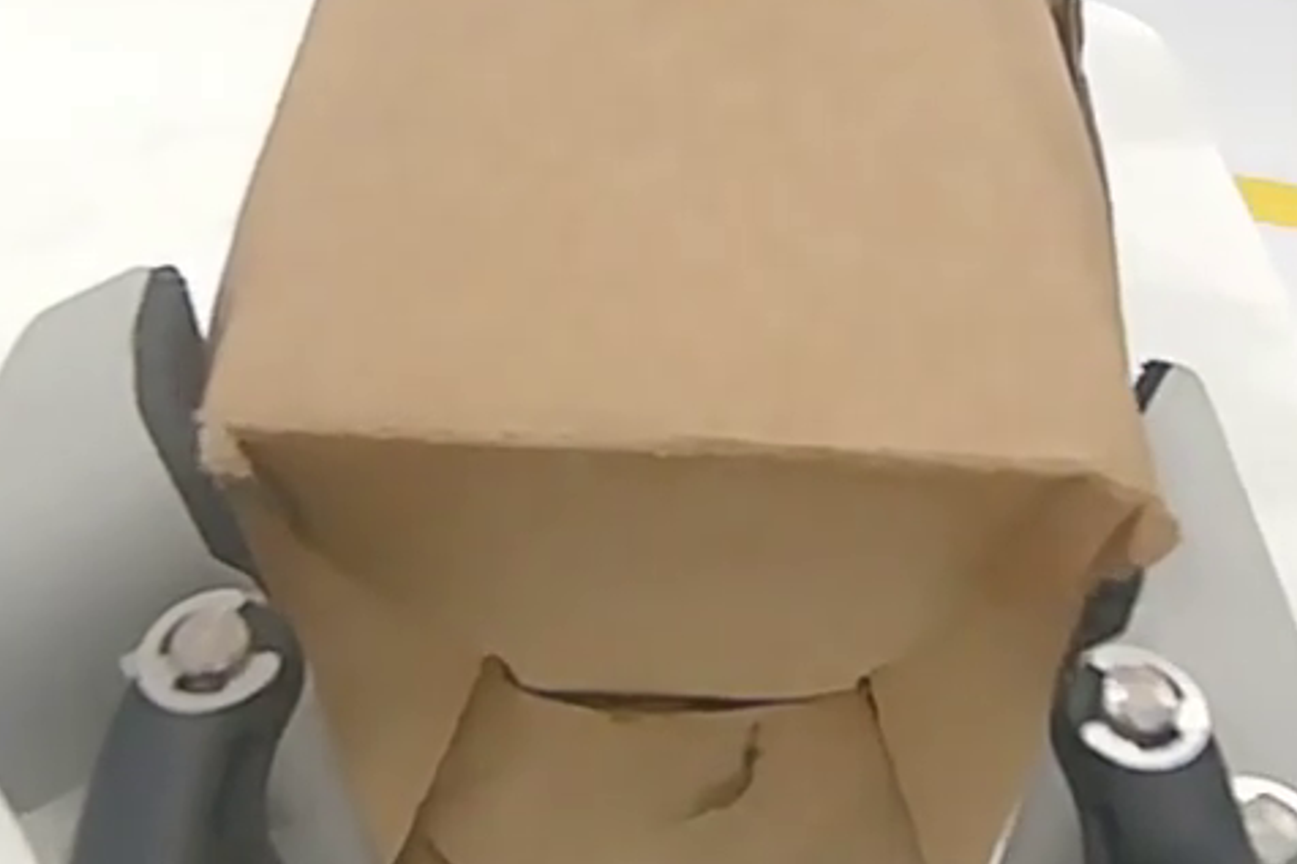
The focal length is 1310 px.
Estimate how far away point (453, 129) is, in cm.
11.1
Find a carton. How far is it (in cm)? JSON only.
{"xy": [660, 230], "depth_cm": 10.5}
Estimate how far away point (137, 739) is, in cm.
8.0
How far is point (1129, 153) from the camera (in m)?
0.496
